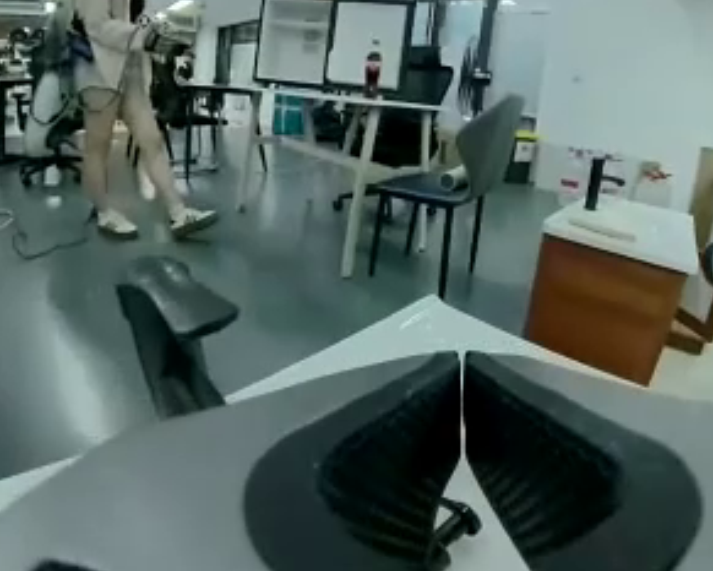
**Say the depth of the spot at pixel 528,13. Answer in a sentence.**
The picture puts the spot at pixel 528,13 at a depth of 2.97 metres.

**Say the depth of the spot at pixel 273,263. Answer in a sentence.**
The picture puts the spot at pixel 273,263 at a depth of 1.72 metres.

**Say the depth of the spot at pixel 153,383. Answer in a sentence.**
The picture puts the spot at pixel 153,383 at a depth of 0.23 metres.

